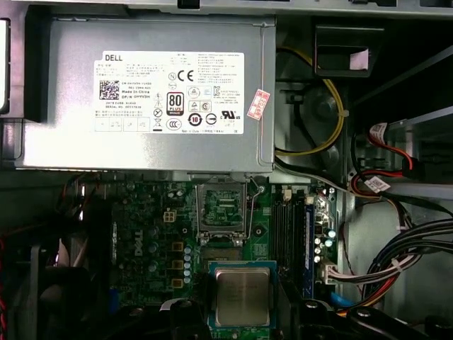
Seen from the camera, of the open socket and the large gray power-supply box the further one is the open socket.
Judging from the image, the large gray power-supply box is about 11.6 cm long.
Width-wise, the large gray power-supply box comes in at 7.8 cm.
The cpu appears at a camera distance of 15.1 cm.
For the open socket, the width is 4.8 cm.
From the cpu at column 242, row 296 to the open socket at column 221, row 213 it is 13.7 cm.
